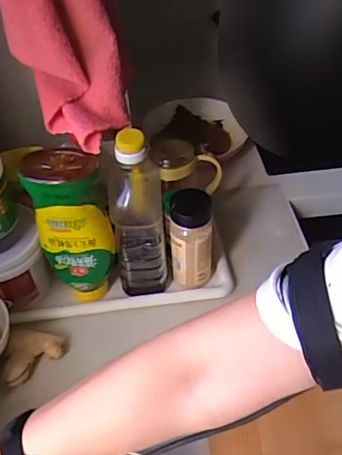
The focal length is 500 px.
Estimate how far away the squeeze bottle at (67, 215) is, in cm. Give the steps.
Edges: (52, 147), (86, 302)
Physical size ~ 21.1 cm
Size in pixels = sqrt((86 - 52)**2 + (302 - 147)**2) = 159 px
Depth = focal length * physical size / size in pixels = 500 * 21.1 / 159 = 66.4 cm
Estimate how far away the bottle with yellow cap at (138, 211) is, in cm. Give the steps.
Edges: (128, 127), (142, 295)
Physical size ~ 22.9 cm
Size in pixels = sqrt((142 - 128)**2 + (295 - 127)**2) = 169 px
Depth = focal length * physical size / size in pixels = 500 * 22.9 / 169 = 67.8 cm
